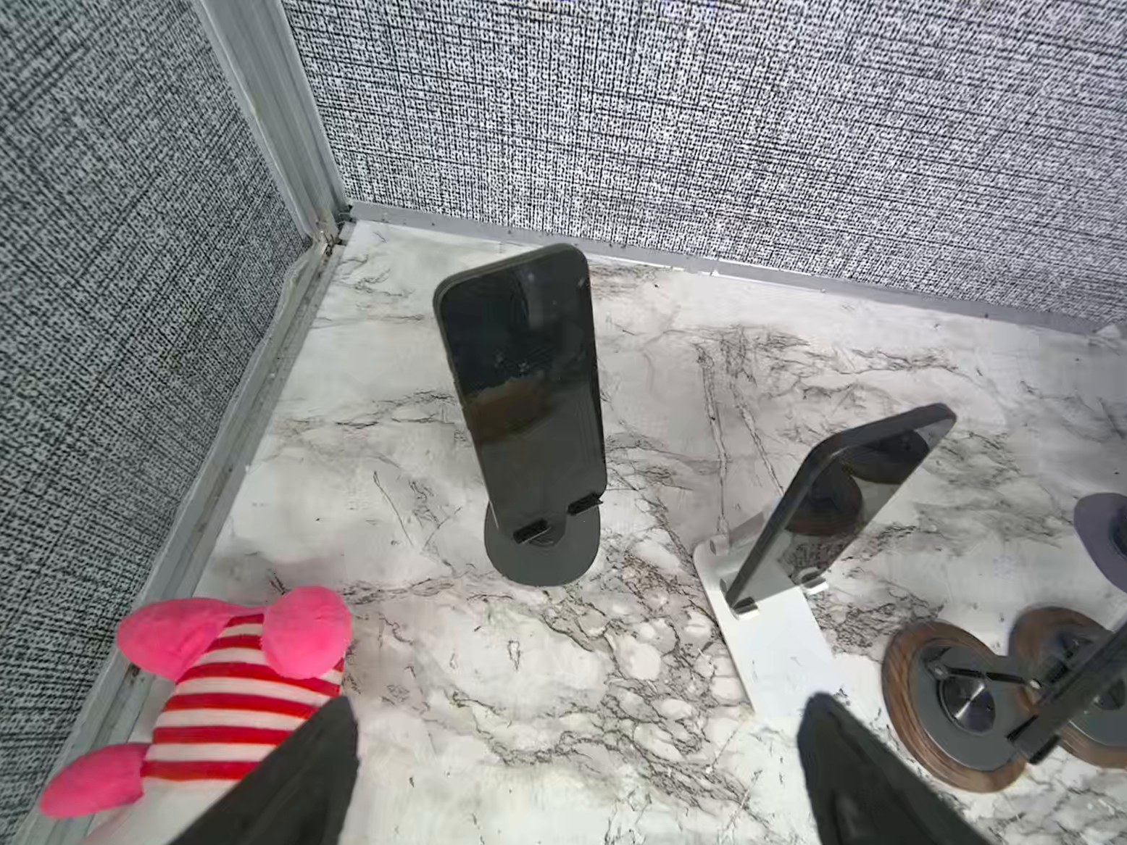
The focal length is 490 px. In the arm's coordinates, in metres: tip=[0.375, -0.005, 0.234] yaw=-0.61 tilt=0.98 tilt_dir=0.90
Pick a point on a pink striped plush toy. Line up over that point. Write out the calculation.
Pink striped plush toy: pixel (254, 662)
Going straight down, the gripper lands at: (536, 733)
Gap right in the picture ≈ -0.141 m
Gap up in the picture ≈ 0.029 m
Picture right, in the arm's axes = (cos(yaw), sin(yaw)) = (cos(-0.61), sin(-0.61)) = (0.820, -0.573)
Picture up, in the arm's axes = (-sin(yaw), cos(yaw)) = (0.573, 0.820)
Move = gap right × picture right + gap up × picture up = -0.141 × (0.820, -0.573) + 0.029 × (0.573, 0.820) = (-0.099, 0.105) m
Target = tip + move = (0.375, -0.005) + (-0.099, 0.105) = (0.276, 0.100) m
Distance to move = √((-0.099)² + 0.105²) = 0.144 m
Lined up to begin with (within 0.02 m)? 0.144 ≥ 0.02, so no
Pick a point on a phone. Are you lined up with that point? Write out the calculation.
Phone: pixel (514, 315)
Going straight down, the gripper lands at: (536, 733)
Gap right in the picture ≈ -0.019 m
Gap up in the picture ≈ 0.150 m
Picture right, in the arm's axes = (cos(yaw), sin(yaw)) = (cos(-0.61), sin(-0.61)) = (0.820, -0.573)
Picture up, in the arm's axes = (-sin(yaw), cos(yaw)) = (0.573, 0.820)
Move = gap right × picture right + gap up × picture up = -0.019 × (0.820, -0.573) + 0.150 × (0.573, 0.820) = (0.070, 0.134) m
Target = tip + move = (0.375, -0.005) + (0.070, 0.134) = (0.445, 0.129) m
Distance to move = √(0.070² + 0.134²) = 0.151 m
Lined up (within 0.02 m)? 0.151 ≥ 0.02, so no
